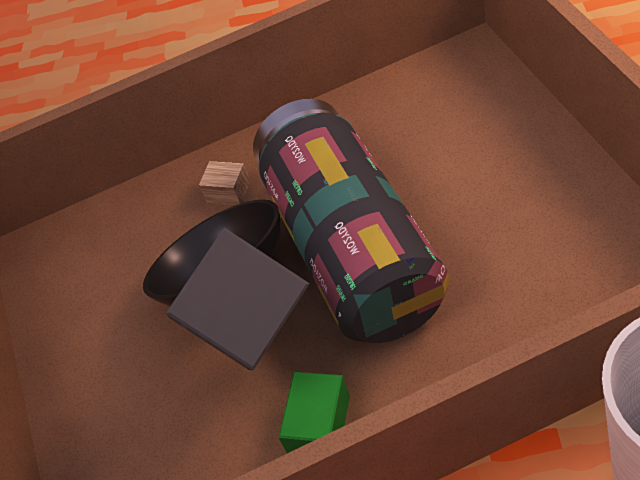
<question>I'd like to know the distance between the jar at 348,223 and the block at 237,299. I need it in cm.</question>
<answer>about 7.8 cm</answer>
<question>Say how much deeper pixel 588,170 sits than the block at 237,299. I need it in cm.</question>
<answer>about 11.4 cm</answer>
<question>Work out how far pixel 603,146 is from pixel 588,170. I need it in cm.</question>
<answer>about 2.0 cm</answer>
<question>For this image, determine the depth of the jar at 348,223. I need it in cm.</question>
<answer>about 46.9 cm</answer>
